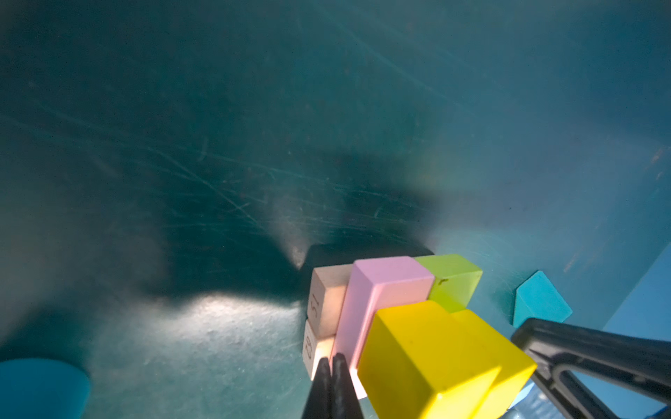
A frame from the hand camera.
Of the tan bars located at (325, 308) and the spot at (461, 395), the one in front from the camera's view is the spot at (461, 395).
